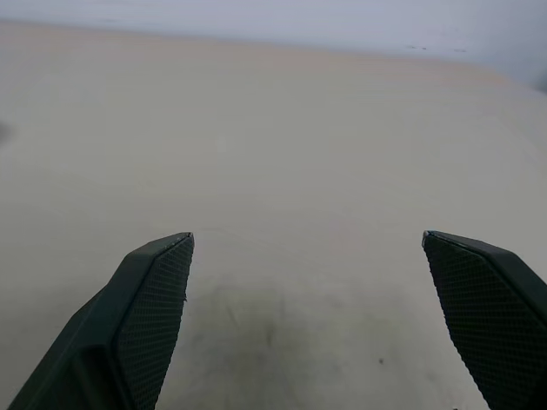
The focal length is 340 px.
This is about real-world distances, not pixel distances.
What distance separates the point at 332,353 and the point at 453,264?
6.2cm

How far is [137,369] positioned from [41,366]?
0.053ft

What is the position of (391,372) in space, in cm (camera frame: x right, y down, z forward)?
(4.2, 6.0, 12.3)

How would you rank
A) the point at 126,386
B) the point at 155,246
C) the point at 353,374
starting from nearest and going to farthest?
the point at 126,386 < the point at 155,246 < the point at 353,374

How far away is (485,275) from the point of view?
0.250ft

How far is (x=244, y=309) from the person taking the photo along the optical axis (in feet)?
0.45

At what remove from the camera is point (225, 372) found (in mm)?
118

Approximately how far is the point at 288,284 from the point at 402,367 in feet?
0.17

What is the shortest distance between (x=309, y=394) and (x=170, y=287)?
68mm

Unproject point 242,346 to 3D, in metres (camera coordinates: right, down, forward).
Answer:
(-0.012, 0.052, 0.126)

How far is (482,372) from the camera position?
0.252 feet

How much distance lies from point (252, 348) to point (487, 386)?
7.6cm

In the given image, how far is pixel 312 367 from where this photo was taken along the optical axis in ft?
0.41

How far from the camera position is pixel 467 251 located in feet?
0.27

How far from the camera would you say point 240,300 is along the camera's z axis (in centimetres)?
14.1

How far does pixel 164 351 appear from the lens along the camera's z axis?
3.07 inches

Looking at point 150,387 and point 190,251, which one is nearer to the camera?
point 150,387

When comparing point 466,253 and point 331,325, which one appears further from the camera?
point 331,325

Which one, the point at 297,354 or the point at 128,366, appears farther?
the point at 297,354

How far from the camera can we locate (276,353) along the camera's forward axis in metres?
0.13

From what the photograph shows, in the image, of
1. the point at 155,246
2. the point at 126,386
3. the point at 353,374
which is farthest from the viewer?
the point at 353,374

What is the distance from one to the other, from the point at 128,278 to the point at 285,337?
0.08 meters

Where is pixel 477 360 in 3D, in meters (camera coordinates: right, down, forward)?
(0.047, 0.036, 0.078)
